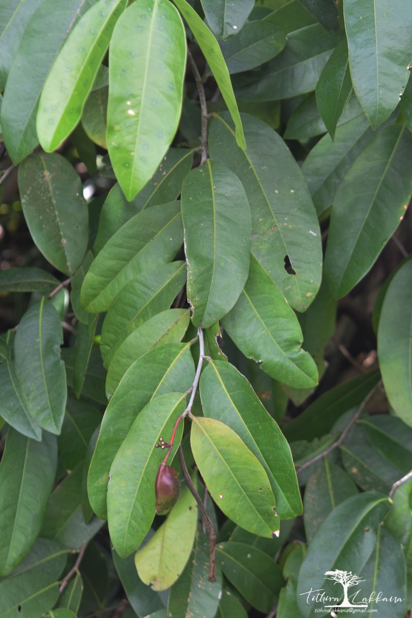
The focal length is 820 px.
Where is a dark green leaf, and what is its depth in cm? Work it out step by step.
Position in the image: (215, 241)
Edges: (213, 322), (215, 163)
Size in pixels = √((215 - 213)² + (322 - 163)²) = 159 px
True size ≈ 10.2 cm
Depth = focal length · true size / size in pixels = 820 · 10.2 / 159 = 52.6 cm
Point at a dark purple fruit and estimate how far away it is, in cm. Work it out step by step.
Position in the image: (166, 488)
Edges: (164, 514), (168, 465)
Size in pixels = √((168 - 164)² + (514 - 465)²) = 49 px
True size ≈ 2.9 cm
Depth = focal length · true size / size in pixels = 820 · 2.9 / 49 = 48.5 cm
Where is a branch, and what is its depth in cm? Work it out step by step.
Position in the image: (204, 516)
Edges: (179, 446), (216, 580)
Size in pixels = √((216 - 179)² + (580 - 446)²) = 139 px
True size ≈ 9.0 cm
Depth = focal length · true size / size in pixels = 820 · 9.0 / 139 = 53.1 cm
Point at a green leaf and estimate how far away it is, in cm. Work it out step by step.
Position in the image: (274, 205)
Edges: (226, 112), (311, 299)
Size in pixels = √((311 - 226)² + (299 - 112)²) = 205 px
True size ≈ 14.4 cm
Depth = focal length · true size / size in pixels = 820 · 14.4 / 205 = 57.6 cm
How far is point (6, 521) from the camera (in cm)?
60.3
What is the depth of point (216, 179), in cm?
54.6
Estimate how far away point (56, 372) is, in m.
0.588
